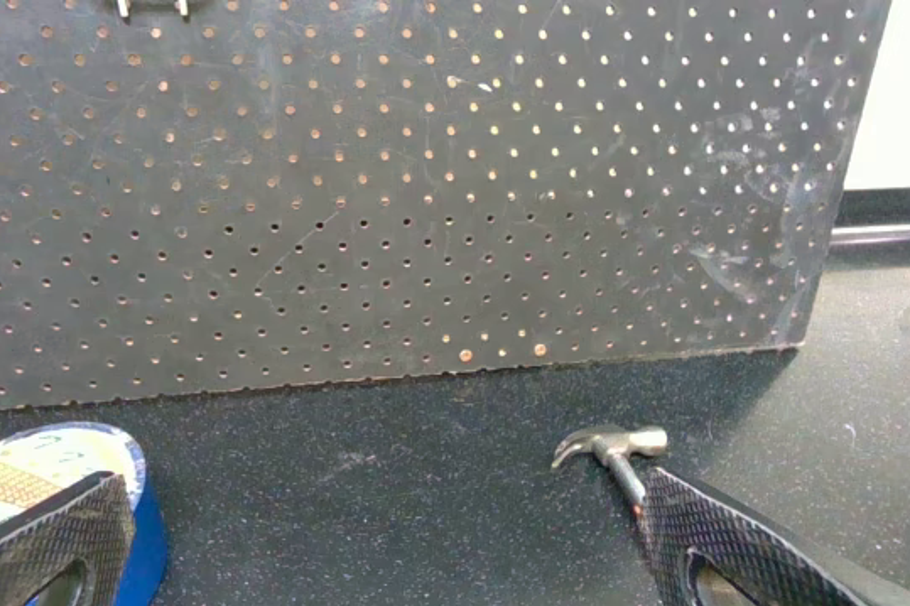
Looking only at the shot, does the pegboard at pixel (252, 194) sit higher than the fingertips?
yes
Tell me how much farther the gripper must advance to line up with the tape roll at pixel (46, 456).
4.3in
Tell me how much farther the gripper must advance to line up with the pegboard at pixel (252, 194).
8.9in
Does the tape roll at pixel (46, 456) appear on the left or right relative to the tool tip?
left
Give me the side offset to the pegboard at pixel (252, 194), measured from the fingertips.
left: 3.1in
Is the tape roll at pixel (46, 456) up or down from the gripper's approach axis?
down
